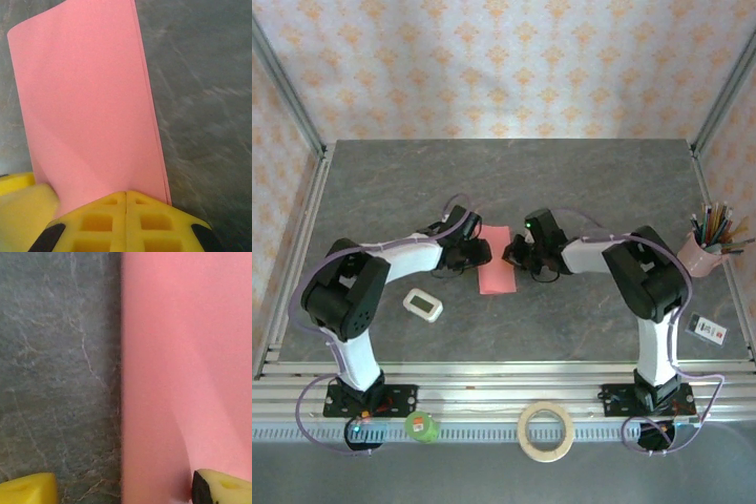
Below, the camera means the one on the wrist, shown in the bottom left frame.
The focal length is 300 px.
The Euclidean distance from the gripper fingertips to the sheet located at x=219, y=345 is 2.3 in.
